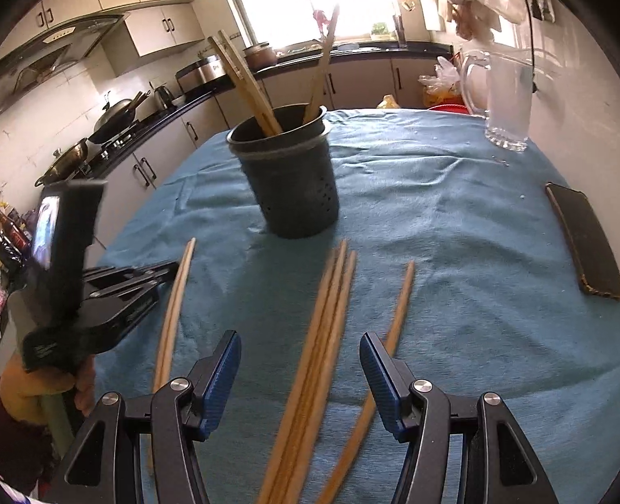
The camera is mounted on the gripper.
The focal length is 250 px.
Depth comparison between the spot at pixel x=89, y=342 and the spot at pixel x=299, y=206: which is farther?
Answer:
The spot at pixel x=299, y=206, by depth.
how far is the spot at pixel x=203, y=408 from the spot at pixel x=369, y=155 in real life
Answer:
Best guess: 320 millimetres.
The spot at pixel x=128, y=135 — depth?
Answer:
Roughly 1000 millimetres.
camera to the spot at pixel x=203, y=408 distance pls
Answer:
The spot at pixel x=203, y=408 sits about 63 millimetres away.
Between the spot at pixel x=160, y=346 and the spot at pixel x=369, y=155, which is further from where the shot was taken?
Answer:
The spot at pixel x=369, y=155 is more distant.
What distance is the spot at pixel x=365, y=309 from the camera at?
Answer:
That's 167 millimetres.
